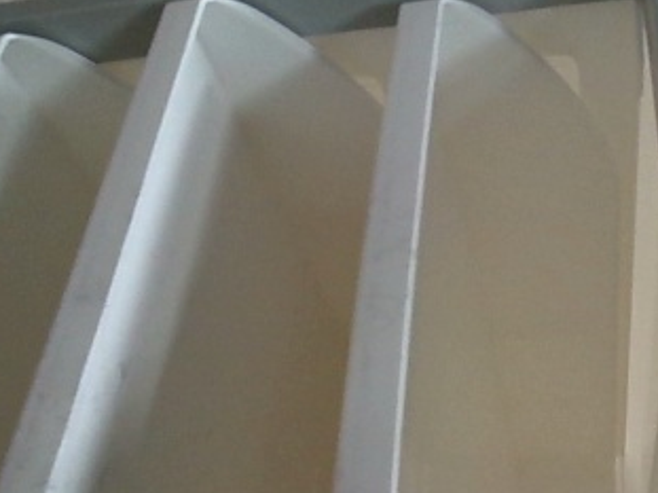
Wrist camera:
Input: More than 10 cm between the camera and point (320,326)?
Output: yep
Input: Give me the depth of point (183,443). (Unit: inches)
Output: I'd estimate 8 in.
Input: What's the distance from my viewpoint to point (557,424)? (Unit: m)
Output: 0.33 m or so.
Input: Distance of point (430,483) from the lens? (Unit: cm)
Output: Estimated at 25 cm.
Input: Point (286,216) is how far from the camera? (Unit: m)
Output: Maybe 0.27 m.
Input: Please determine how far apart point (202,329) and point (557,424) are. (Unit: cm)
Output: Estimated: 18 cm.
